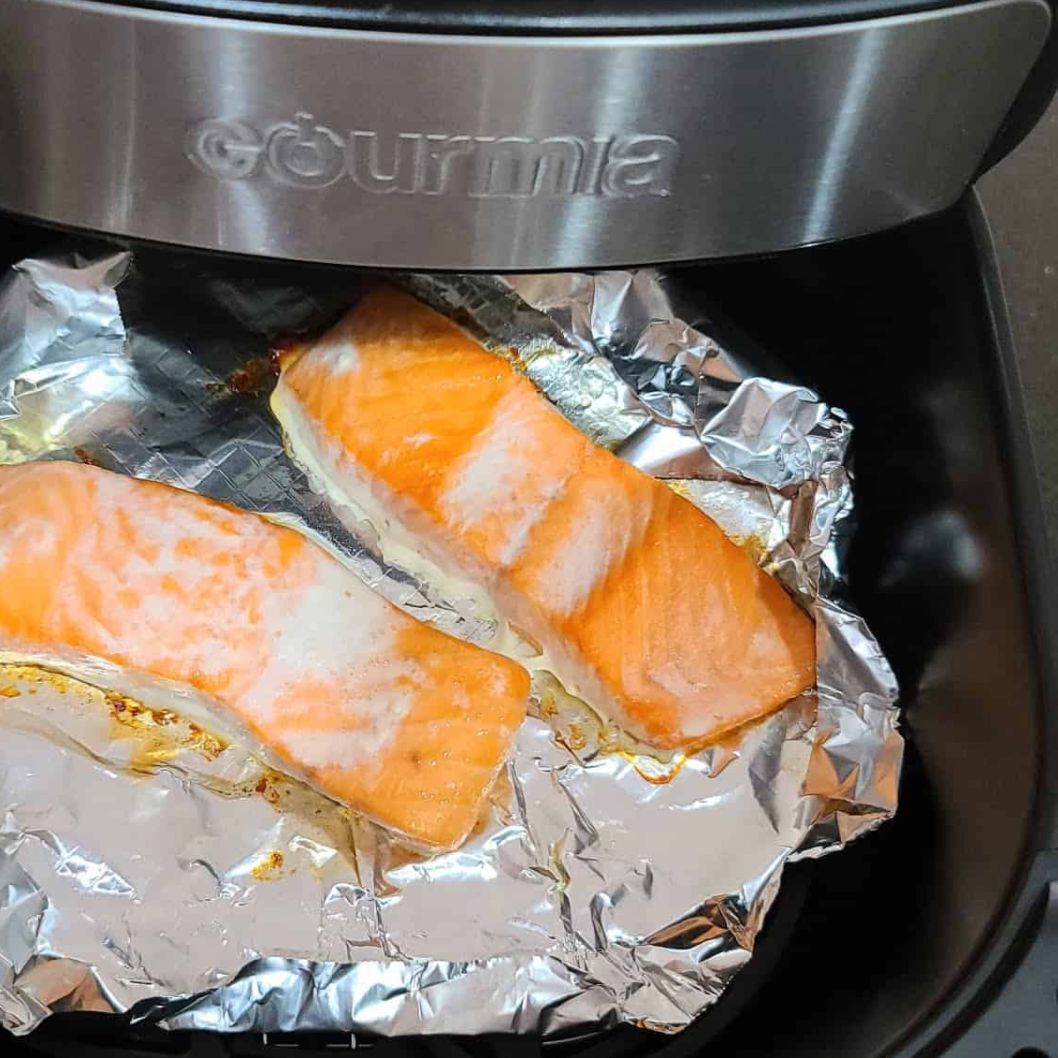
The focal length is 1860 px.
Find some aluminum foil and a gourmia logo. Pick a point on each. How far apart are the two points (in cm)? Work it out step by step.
Aluminum foil: at (268, 861), depth ≈ 41.2 cm
Gourmia logo: at (435, 158), depth ≈ 31.0 cm
Gap in the image plane ≈ 13.5 cm
Depth gap = 41.2 - 31.0 = 10.2 cm
Straight-line distance = sqrt(gap in the image plane^2 + depth gap^2) = sqrt(13.5^2 + 10.2^2) = 16.9 cm
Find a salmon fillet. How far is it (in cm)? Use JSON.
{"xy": [221, 635], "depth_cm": 42.1}
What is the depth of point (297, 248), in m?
0.33
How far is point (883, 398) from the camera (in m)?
0.43
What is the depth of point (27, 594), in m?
0.42
